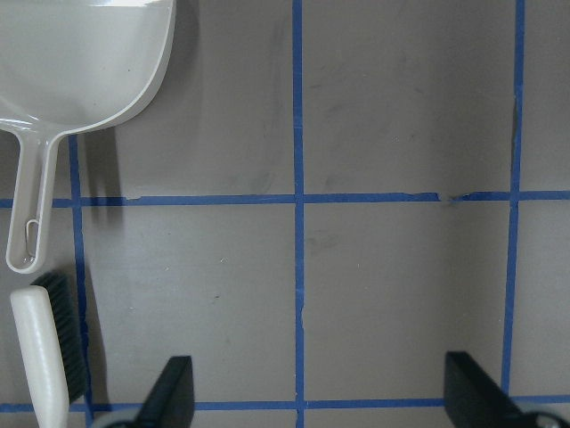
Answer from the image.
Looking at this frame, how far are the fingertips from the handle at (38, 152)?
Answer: 13.6 inches
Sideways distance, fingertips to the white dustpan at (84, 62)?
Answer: 9.0 inches left
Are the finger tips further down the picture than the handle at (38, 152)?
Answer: Yes
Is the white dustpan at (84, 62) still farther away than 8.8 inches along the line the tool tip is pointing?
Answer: Yes
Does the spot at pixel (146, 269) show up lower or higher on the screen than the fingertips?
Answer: Higher
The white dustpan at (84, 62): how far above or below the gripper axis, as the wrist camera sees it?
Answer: 7.4 inches up
